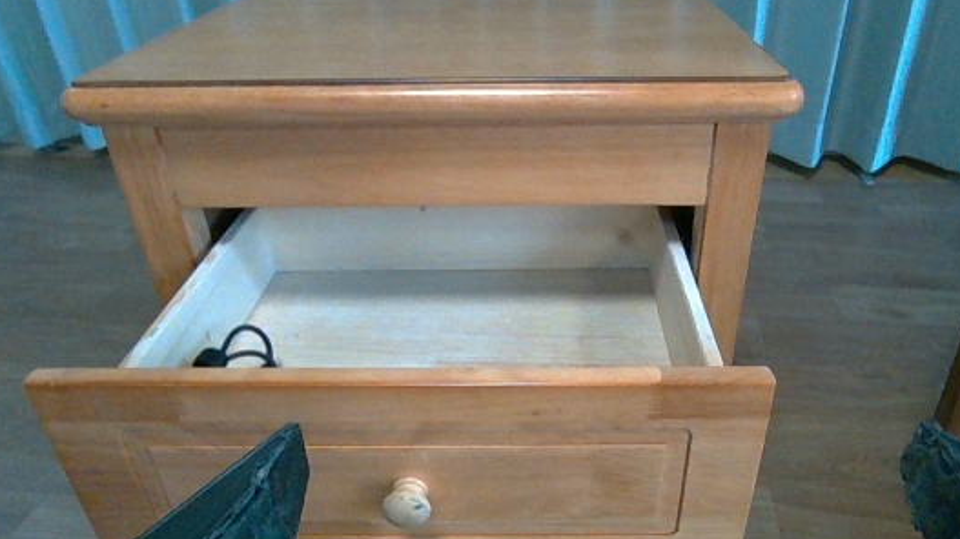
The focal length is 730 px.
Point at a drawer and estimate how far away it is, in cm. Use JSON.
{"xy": [419, 379], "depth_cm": 35.3}
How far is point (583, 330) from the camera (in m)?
0.565
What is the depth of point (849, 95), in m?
1.499
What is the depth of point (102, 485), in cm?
39.2
